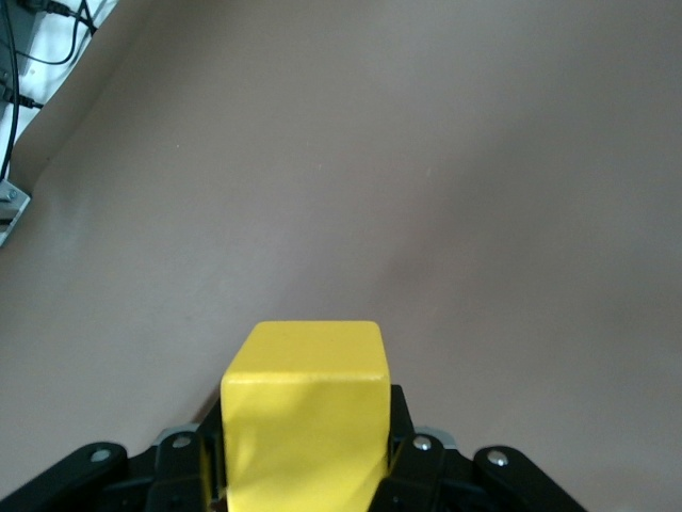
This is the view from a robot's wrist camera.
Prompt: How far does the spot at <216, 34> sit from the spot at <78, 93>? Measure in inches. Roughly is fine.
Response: About 8 inches.

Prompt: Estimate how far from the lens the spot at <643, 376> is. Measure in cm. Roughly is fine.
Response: The depth is 58 centimeters.

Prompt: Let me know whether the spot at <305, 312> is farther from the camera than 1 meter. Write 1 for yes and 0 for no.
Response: 0

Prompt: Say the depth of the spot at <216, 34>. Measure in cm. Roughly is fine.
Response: 53 centimeters, roughly.

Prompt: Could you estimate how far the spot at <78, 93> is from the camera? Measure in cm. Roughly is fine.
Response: Maybe 53 centimeters.

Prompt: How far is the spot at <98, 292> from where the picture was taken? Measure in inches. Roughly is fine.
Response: Close to 22 inches.

